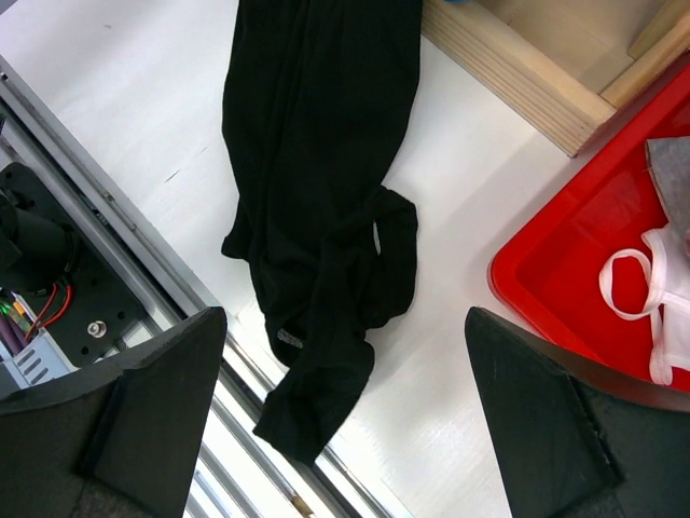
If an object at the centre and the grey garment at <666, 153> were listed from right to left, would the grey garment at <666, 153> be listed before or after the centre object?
before

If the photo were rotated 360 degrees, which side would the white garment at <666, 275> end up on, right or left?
right

